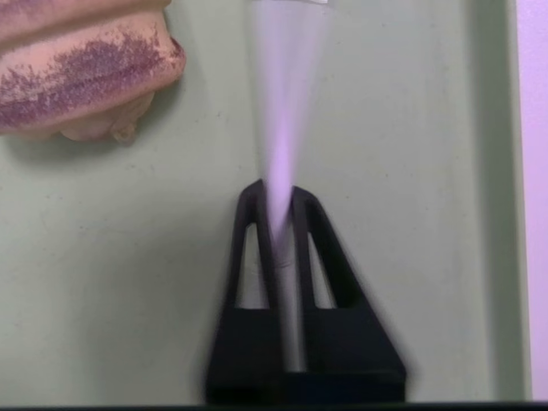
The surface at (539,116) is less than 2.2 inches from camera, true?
No
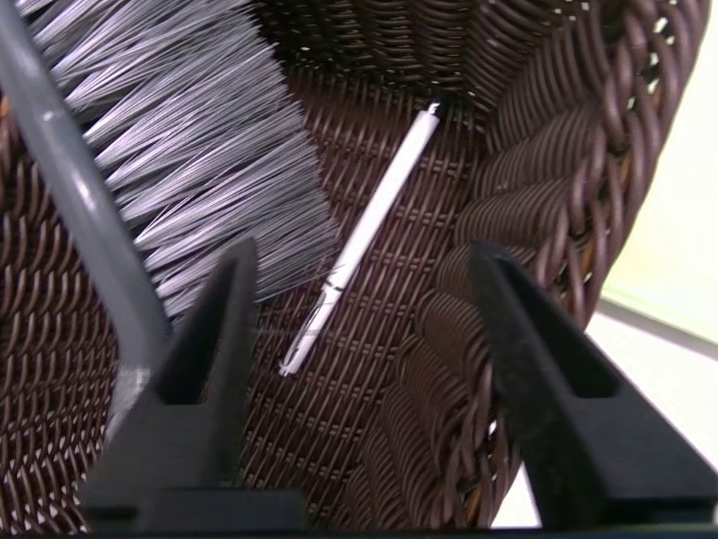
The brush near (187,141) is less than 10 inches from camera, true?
Yes
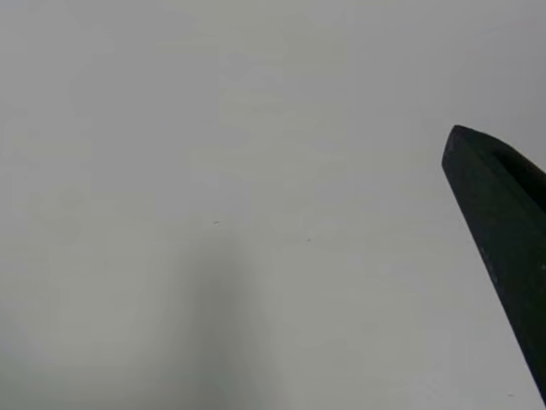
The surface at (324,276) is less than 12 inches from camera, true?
Yes
